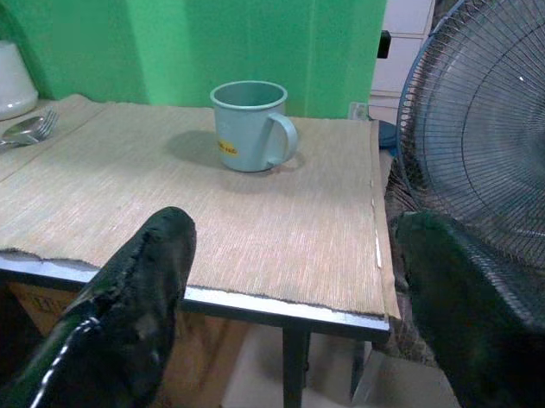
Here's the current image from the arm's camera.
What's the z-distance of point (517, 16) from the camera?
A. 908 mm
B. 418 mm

B. 418 mm

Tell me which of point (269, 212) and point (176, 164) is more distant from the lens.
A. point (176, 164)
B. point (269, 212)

A. point (176, 164)

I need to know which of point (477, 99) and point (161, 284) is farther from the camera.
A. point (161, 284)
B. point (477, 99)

B. point (477, 99)

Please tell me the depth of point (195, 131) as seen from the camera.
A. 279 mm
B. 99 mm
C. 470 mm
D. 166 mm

C. 470 mm

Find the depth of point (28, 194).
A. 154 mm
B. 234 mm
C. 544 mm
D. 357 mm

D. 357 mm

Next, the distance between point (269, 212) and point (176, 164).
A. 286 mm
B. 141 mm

B. 141 mm

